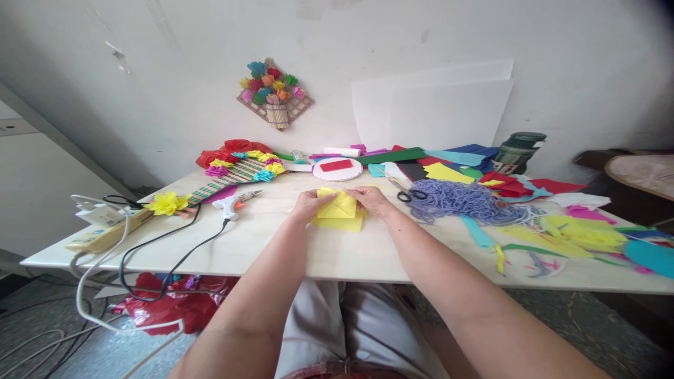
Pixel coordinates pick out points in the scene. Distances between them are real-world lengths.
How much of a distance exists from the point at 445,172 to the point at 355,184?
299mm

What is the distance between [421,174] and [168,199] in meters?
0.719

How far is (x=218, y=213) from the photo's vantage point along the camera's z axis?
41.3 centimetres

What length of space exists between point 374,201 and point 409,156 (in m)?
0.413

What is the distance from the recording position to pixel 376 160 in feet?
2.156

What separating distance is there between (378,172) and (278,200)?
1.169 ft

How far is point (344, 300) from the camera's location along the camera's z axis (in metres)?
0.453

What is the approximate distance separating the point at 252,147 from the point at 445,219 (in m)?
0.771

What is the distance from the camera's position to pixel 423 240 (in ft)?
0.850

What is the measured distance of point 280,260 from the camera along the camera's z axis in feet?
0.801

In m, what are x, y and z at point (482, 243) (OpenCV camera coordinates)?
(0.285, 0.140, 0.309)

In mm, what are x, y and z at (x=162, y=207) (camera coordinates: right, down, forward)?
(-404, 64, 394)

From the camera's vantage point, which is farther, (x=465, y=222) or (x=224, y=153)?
(x=224, y=153)

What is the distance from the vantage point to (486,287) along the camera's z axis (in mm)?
195

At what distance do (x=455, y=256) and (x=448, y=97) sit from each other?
2.274 ft

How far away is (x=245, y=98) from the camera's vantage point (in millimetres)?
644

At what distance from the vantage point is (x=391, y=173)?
1.868ft

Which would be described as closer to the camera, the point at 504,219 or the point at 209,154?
the point at 504,219

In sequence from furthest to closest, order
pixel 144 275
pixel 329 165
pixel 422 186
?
pixel 144 275 → pixel 329 165 → pixel 422 186

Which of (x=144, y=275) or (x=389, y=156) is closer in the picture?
(x=389, y=156)

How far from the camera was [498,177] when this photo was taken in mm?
495

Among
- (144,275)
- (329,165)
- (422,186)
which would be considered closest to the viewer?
(422,186)

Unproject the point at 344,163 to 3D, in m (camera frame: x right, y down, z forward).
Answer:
(0.050, -0.122, 0.623)
